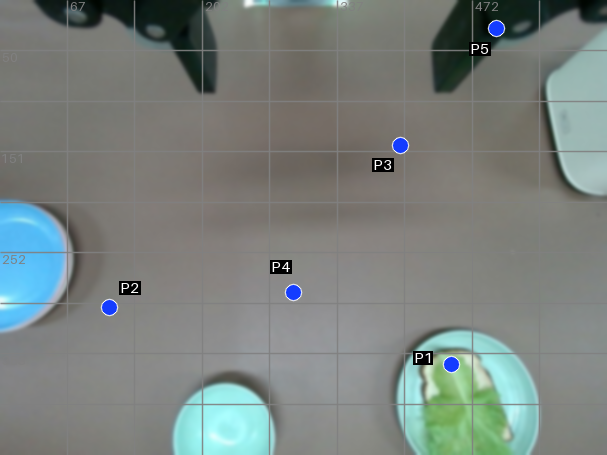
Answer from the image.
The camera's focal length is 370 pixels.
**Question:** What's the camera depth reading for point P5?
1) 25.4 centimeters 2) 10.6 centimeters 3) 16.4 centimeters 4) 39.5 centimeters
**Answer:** 2

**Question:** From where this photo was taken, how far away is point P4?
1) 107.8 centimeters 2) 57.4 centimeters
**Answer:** 2

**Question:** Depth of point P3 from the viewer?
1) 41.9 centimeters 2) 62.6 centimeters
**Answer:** 2

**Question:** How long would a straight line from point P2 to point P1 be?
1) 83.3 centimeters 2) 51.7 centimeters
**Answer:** 2

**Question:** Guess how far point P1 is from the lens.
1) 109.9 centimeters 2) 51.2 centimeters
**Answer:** 2

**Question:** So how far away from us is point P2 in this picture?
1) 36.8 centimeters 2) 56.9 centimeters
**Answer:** 2

